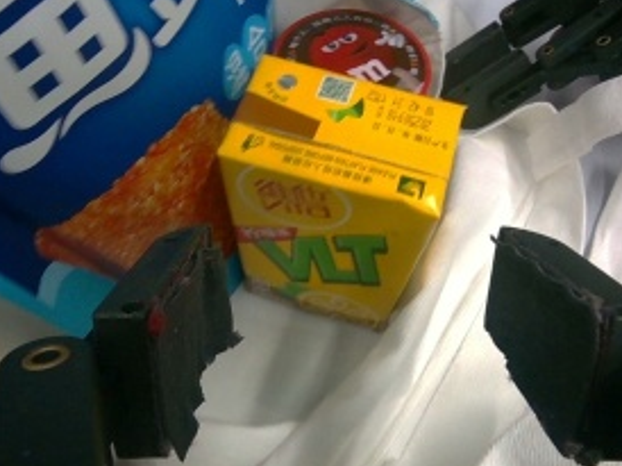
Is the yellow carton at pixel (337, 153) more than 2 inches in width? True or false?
true
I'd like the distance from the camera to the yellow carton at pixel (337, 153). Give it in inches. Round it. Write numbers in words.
five inches
